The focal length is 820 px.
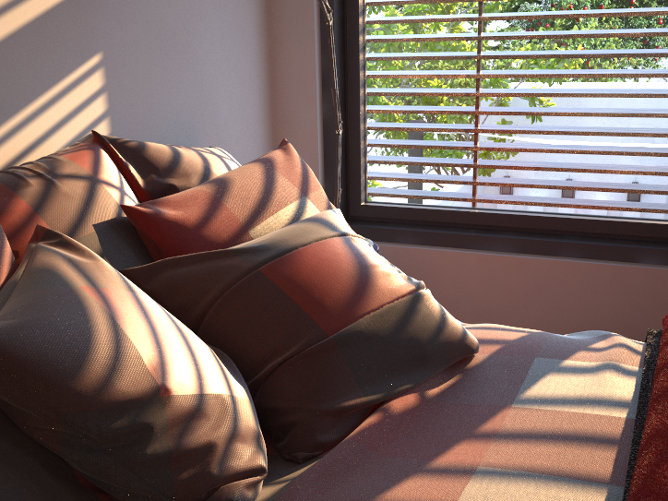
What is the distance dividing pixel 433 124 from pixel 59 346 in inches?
93.8

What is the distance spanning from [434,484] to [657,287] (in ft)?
6.34

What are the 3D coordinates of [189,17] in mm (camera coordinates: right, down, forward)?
(-486, -782, 2799)

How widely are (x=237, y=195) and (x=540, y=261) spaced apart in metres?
1.48

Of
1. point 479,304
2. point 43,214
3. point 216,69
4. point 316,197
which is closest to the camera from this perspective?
point 43,214

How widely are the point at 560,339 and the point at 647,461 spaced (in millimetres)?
839

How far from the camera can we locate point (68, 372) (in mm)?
1198

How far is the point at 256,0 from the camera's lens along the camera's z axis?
10.5 feet

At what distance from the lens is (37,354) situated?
1.17m

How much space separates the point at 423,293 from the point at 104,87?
3.93 feet

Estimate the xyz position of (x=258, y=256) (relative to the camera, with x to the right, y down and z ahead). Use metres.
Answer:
(-0.17, 0.01, 1.81)

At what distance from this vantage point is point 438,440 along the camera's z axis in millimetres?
1544

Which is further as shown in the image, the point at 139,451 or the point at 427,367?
the point at 427,367

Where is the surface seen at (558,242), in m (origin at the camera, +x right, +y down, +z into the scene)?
(0.85, -0.03, 3.14)

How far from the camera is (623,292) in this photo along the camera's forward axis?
304 centimetres

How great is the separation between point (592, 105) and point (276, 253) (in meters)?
1.77

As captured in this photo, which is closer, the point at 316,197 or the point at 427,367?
the point at 427,367

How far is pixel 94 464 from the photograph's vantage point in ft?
4.03

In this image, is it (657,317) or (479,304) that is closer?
(657,317)

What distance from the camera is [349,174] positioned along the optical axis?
3.53 meters

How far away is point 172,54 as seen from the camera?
273 centimetres

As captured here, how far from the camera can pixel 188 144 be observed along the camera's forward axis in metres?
2.85

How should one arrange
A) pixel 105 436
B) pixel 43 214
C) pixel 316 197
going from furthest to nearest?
pixel 316 197
pixel 43 214
pixel 105 436
